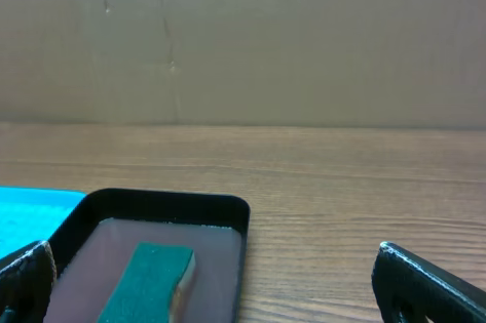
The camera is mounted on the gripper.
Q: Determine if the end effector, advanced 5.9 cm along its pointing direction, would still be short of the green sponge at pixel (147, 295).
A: Yes.
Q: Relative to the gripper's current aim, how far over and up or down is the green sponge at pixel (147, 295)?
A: 5.1 cm left / 15.0 cm down.
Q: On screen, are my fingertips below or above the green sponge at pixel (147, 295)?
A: Above.
